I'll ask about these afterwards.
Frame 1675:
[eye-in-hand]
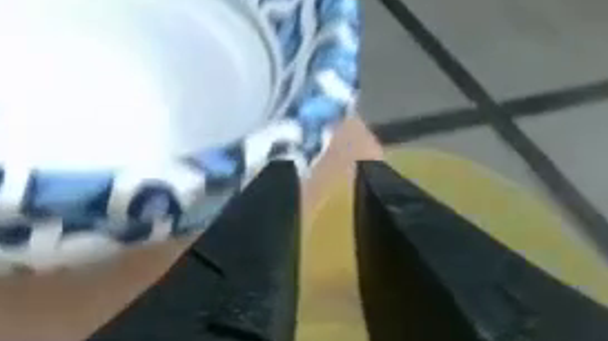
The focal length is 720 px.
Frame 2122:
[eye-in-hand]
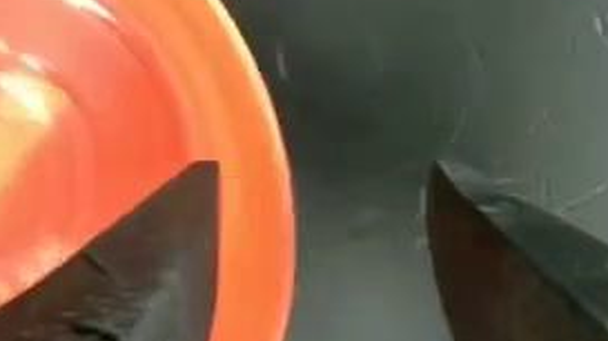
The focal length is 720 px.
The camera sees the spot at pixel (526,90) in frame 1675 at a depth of 203.1 cm.
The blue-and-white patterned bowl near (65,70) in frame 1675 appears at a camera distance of 25.6 cm.
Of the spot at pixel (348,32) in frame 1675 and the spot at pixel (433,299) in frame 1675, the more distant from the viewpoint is the spot at pixel (348,32) in frame 1675.
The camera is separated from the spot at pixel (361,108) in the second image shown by 15.0 cm.
